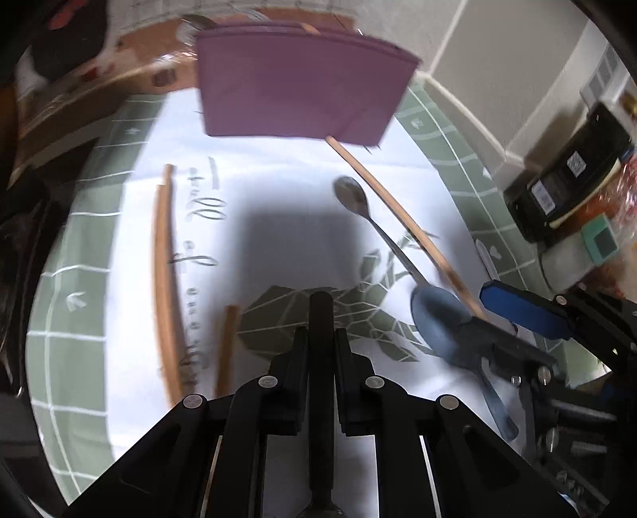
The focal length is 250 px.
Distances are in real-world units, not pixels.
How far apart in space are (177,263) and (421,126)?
1.037ft

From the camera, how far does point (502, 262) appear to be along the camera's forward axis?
0.631 feet

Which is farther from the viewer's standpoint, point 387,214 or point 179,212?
point 387,214

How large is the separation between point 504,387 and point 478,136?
284mm

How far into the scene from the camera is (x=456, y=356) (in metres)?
0.130

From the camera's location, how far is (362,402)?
0.244 feet

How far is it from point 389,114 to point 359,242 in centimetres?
13.3

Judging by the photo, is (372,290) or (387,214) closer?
(372,290)

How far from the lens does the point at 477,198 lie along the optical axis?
0.227m

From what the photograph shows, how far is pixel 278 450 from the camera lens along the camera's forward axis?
0.330ft

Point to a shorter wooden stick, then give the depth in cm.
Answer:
(226, 346), 12.4 cm

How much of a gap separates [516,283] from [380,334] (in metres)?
0.163

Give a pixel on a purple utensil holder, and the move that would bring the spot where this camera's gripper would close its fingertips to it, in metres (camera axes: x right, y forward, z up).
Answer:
(303, 80), offset (-0.013, 0.023, 0.185)

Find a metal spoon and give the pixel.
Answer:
(352, 195)

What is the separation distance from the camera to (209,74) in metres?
0.134

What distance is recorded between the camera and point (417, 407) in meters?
0.068

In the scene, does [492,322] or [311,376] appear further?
[492,322]

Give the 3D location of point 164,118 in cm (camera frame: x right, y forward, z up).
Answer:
(-17.6, 19.6, 17.1)

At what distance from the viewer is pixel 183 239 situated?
14.5 cm

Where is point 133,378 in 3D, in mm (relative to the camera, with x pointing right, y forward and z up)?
(-107, 100, -63)
